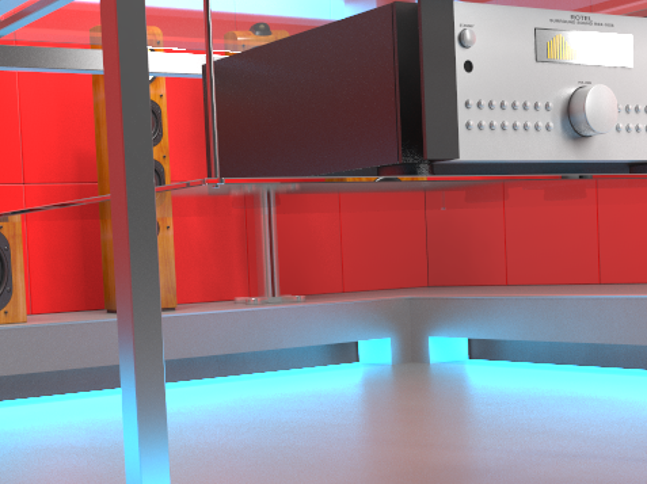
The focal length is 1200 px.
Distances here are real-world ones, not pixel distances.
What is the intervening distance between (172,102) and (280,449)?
2.57 metres

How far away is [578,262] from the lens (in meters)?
4.99

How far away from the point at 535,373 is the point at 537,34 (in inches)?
116

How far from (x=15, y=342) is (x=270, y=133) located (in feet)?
8.47

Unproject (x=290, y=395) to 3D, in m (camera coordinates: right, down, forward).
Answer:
(-0.10, 0.47, 3.65)

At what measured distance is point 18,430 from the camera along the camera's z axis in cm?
308

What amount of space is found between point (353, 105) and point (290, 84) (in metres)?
0.10

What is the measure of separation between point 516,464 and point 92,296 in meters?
2.66

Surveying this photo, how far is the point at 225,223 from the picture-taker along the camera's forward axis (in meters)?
5.05

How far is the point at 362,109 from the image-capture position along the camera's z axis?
44.6 inches

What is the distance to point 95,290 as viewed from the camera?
15.3ft

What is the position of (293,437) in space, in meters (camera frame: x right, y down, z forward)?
(-0.07, 0.45, 2.79)

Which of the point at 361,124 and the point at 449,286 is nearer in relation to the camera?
the point at 361,124

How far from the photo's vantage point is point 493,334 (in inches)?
167

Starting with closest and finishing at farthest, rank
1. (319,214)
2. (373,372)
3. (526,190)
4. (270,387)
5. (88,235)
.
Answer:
(526,190) → (270,387) → (373,372) → (88,235) → (319,214)

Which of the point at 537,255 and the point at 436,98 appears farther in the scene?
the point at 537,255

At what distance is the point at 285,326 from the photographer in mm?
4250

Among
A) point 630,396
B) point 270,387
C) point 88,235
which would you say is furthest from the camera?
point 88,235

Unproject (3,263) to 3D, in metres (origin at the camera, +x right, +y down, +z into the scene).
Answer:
(-1.03, 0.07, 3.81)

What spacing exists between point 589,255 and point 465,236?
699mm

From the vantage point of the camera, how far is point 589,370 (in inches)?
158

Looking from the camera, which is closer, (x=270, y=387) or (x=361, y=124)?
(x=361, y=124)

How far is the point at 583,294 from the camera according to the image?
3.93 meters
